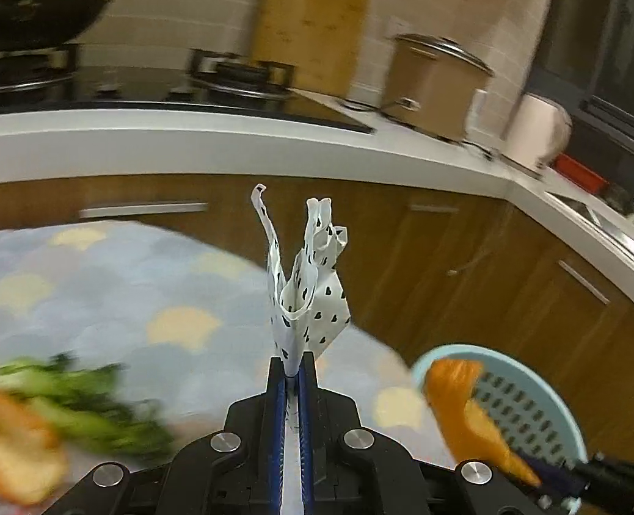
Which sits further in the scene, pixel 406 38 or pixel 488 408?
pixel 406 38

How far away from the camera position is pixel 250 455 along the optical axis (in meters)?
0.08

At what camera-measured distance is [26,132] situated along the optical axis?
26.1 cm

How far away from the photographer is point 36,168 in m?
0.29

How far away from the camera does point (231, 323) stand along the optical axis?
30.3 cm

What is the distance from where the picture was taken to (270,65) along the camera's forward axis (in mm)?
606

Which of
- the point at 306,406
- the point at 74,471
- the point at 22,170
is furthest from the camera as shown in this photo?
the point at 22,170

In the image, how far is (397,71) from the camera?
844 mm

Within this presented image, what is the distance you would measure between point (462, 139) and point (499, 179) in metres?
0.21

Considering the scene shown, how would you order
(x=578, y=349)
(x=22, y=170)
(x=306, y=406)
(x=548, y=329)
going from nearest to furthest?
(x=306, y=406) < (x=22, y=170) < (x=578, y=349) < (x=548, y=329)

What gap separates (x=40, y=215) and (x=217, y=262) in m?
0.21

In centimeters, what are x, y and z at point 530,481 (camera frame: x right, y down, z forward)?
(11.0, 11.0, 14.2)

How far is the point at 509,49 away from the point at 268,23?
87.6 centimetres

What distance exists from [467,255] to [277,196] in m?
0.57

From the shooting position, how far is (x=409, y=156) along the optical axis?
0.55m

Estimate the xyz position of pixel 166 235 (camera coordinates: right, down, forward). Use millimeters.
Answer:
(-158, -24, 374)

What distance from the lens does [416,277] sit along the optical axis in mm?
801

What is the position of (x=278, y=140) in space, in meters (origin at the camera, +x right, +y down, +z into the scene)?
(-0.043, -0.137, 0.424)

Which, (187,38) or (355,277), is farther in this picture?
(187,38)

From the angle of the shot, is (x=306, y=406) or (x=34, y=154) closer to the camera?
(x=306, y=406)

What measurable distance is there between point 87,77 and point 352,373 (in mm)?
596

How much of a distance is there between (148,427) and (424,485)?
0.18 m

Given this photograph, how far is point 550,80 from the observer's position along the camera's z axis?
3.786ft
